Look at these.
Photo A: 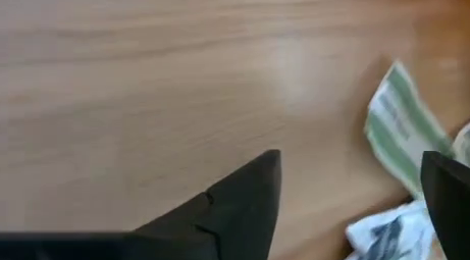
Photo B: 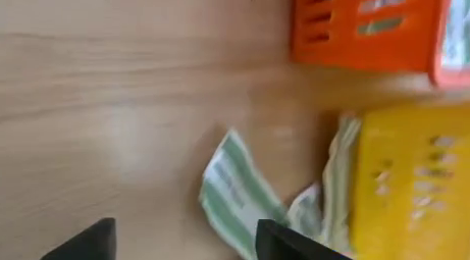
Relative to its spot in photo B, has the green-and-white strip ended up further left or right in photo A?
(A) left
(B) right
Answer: B
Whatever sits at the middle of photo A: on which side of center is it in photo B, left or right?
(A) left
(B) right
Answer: A
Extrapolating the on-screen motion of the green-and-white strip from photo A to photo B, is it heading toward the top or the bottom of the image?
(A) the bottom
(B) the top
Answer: A
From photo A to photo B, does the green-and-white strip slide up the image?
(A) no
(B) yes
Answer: A
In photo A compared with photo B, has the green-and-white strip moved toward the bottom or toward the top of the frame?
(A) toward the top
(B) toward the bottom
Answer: A
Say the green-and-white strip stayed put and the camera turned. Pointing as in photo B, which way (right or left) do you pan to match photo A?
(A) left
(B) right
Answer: A
